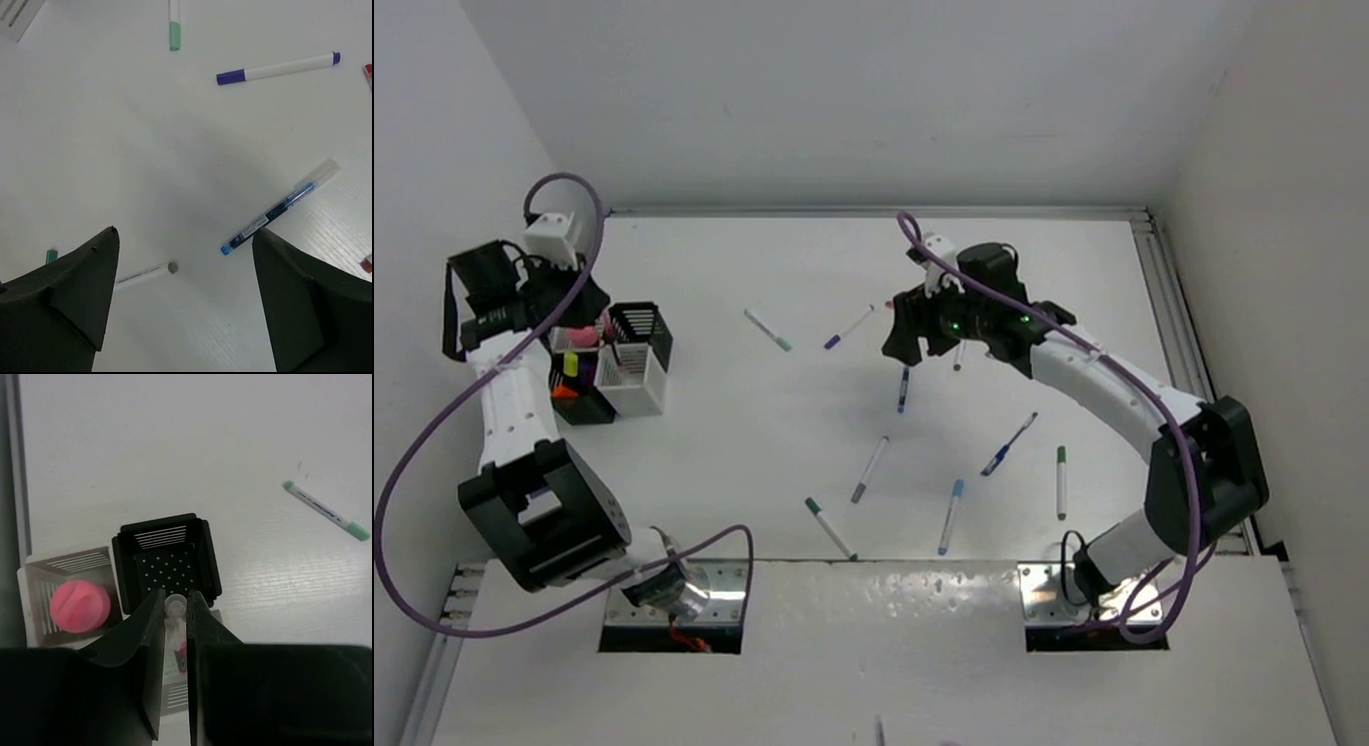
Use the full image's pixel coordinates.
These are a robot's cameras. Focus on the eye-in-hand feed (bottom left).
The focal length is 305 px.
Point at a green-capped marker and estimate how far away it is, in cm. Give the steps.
Location: (326, 509)
Edges: (283, 482), (368, 539)
Size in the image = √((368 - 283)² + (539 - 482)²) = 102 px
Actual size ≈ 12.8 cm
Depth = focal length · actual size / size in the image = 305 · 12.8 / 102 = 38.3 cm
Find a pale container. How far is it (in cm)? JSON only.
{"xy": [32, 582], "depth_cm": 26.5}
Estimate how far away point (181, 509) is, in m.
0.381
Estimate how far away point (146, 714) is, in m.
0.085
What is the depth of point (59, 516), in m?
0.373
